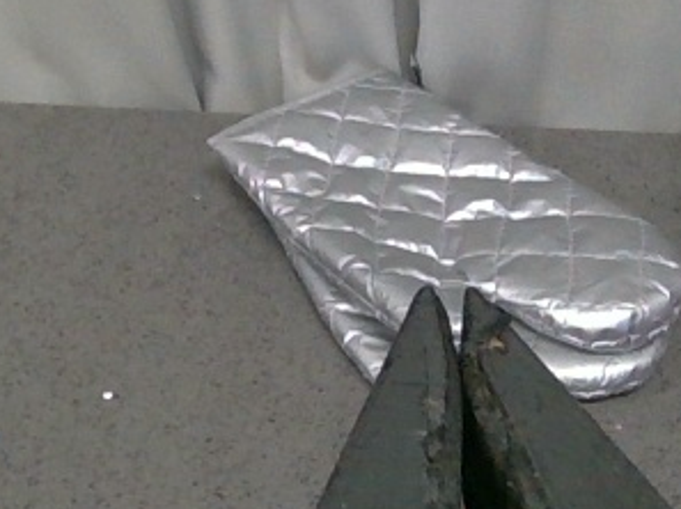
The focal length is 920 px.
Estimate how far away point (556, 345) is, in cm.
44.3
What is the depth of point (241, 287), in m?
0.50
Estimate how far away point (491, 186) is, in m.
0.53
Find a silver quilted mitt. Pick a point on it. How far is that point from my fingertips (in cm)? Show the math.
Where the fingertips would meet: pixel (440, 317), depth ≈ 10.2 cm
Silver quilted mitt: pixel (386, 196), depth ≈ 52.3 cm
Ahead = object depth − fingertip depth = 52.3 − 10.2 = 42.1 cm
Right of the fingertips ≈ 1.2 cm
Down from the fingertips ≈ 0.7 cm
Total distance = √(ahead² + right² + down²) = √(42.1² + 1.2² + 0.7²) = 42.1 cm
